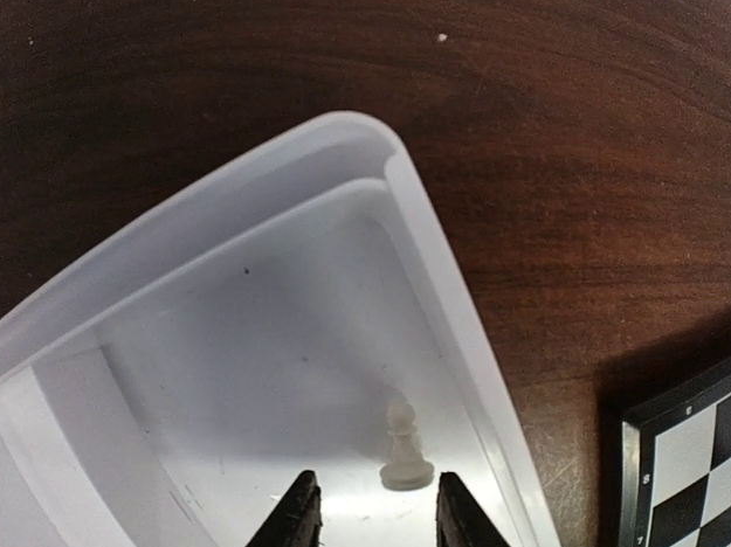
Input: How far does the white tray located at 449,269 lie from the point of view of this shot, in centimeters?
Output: 7.0 centimeters
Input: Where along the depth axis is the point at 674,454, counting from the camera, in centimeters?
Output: 9.9 centimeters
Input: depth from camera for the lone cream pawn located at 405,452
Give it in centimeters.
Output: 10.9 centimeters
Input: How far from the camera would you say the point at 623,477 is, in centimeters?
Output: 10.0 centimeters
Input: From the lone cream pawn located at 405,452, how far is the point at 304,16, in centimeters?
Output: 14.1 centimeters
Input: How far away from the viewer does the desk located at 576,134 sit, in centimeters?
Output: 11.2 centimeters
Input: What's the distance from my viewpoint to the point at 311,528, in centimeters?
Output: 7.8 centimeters
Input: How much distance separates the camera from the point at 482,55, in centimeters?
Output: 11.1 centimeters
